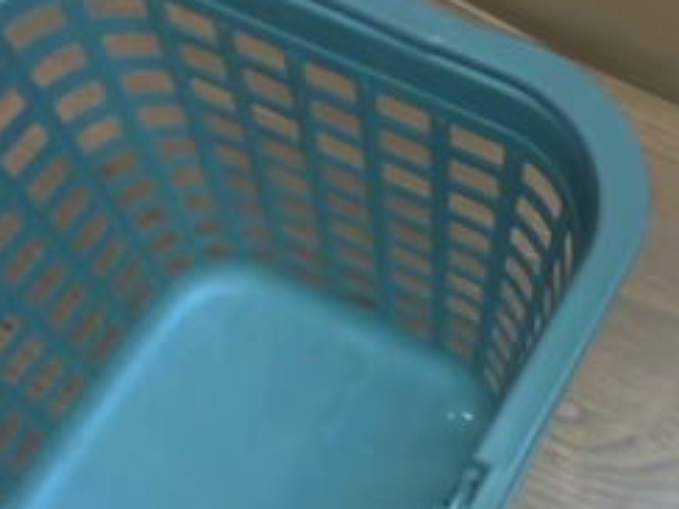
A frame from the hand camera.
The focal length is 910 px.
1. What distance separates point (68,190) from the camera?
50.6 cm
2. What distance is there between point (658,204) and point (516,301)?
24.4 cm
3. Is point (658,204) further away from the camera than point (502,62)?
yes
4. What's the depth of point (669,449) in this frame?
53.6 cm
